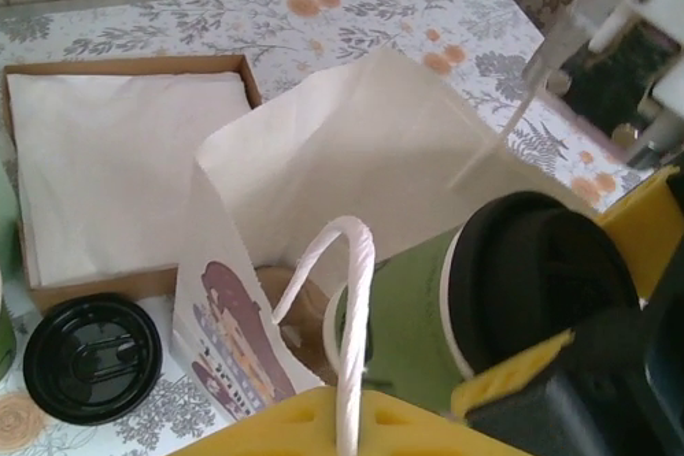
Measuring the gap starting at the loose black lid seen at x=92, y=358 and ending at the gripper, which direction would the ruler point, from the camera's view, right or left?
right

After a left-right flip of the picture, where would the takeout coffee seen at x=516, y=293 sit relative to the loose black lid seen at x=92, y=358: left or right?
left

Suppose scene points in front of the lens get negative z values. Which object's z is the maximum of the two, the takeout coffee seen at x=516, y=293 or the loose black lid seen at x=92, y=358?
the takeout coffee

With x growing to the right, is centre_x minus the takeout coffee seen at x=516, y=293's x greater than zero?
no

